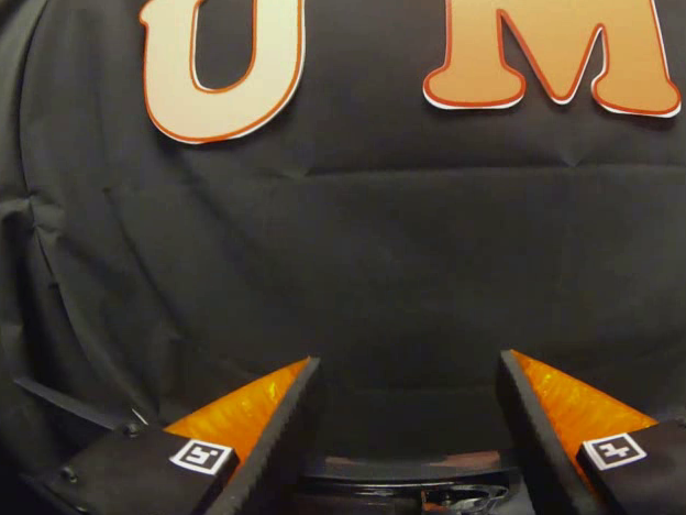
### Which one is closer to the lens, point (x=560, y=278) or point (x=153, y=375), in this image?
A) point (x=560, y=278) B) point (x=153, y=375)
A) point (x=560, y=278)

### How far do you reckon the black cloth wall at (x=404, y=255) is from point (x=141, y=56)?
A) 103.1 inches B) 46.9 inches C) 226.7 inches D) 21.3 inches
D) 21.3 inches

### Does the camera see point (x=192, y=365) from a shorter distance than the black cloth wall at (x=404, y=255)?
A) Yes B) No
B) No

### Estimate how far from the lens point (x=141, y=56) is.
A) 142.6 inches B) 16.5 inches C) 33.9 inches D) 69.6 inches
B) 16.5 inches

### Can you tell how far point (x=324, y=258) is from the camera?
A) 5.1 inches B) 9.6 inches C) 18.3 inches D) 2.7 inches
C) 18.3 inches

